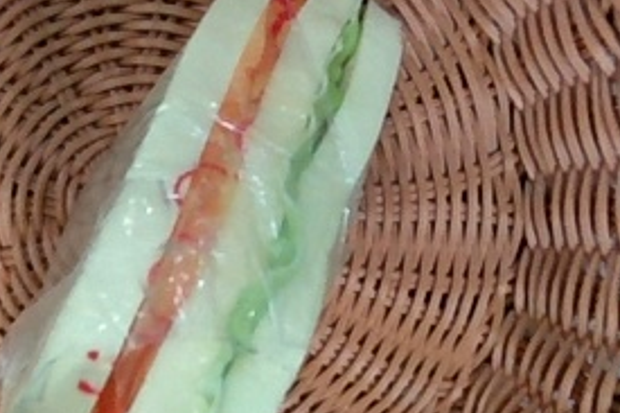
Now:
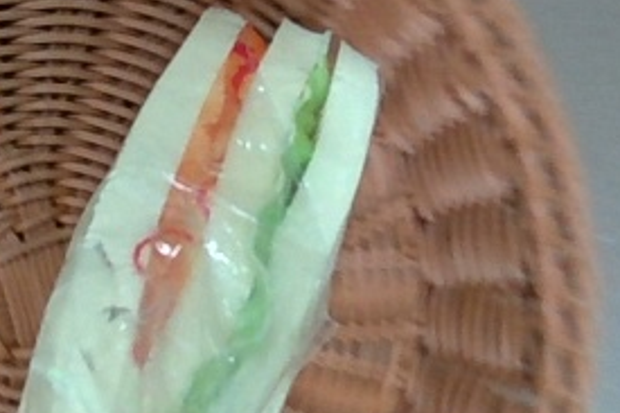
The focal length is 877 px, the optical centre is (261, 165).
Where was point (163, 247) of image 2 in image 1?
moved
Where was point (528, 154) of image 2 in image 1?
out of view
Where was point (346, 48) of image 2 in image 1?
moved
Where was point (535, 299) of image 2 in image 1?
out of view
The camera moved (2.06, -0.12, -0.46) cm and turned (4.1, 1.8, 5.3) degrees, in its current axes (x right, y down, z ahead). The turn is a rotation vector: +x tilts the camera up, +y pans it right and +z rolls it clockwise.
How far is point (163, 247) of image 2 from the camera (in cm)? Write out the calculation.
In image 1: it moved, so can't triangulate
Depth ≈ 15.8 cm
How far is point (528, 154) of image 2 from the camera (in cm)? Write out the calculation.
In image 1: out of view, so can't triangulate
Depth ≈ 21.9 cm
